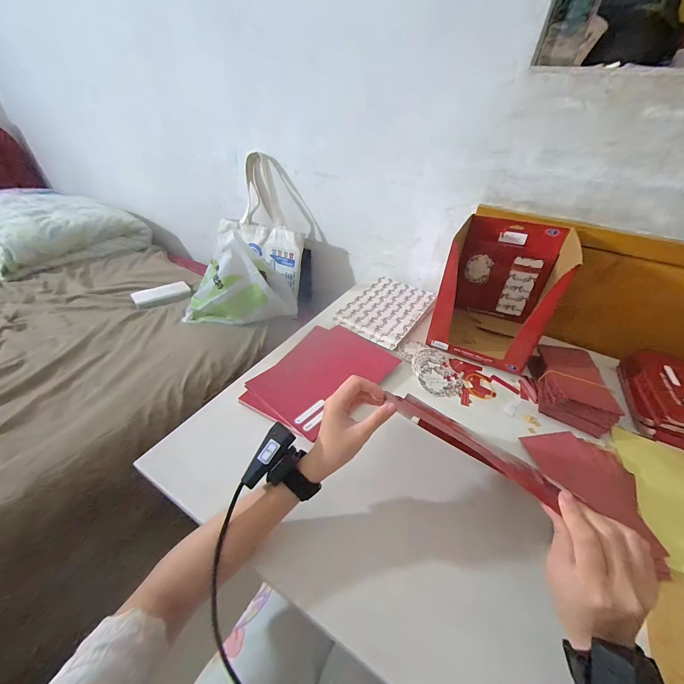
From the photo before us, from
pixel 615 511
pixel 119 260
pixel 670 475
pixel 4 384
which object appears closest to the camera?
pixel 615 511

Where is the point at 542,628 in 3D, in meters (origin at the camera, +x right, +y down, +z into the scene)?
(0.199, 0.284, 0.292)

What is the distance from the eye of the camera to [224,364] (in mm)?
771

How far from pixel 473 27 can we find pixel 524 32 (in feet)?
0.31

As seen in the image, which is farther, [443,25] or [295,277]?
[295,277]

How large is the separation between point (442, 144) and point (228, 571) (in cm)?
87.4

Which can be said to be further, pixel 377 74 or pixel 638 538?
pixel 377 74

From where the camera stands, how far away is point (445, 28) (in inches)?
23.58

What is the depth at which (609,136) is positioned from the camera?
53.5cm

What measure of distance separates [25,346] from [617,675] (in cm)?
117.9

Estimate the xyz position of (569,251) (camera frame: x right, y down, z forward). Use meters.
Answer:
(0.494, -0.197, 0.641)

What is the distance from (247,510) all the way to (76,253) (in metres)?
1.29

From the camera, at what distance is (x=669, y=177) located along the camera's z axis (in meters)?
0.54

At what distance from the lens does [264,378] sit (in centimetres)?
56.4

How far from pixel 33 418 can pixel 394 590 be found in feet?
2.41

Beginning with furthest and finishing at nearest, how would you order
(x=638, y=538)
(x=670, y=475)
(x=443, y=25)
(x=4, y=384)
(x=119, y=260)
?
(x=119, y=260) → (x=4, y=384) → (x=443, y=25) → (x=670, y=475) → (x=638, y=538)

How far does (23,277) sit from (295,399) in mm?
1114

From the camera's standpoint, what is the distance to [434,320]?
0.64 meters

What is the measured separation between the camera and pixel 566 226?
629 millimetres

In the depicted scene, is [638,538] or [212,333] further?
[212,333]

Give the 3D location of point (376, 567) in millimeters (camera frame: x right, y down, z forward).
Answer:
(43, 279, 365)

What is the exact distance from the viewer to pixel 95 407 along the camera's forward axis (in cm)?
62.9

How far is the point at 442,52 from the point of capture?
2.010 feet
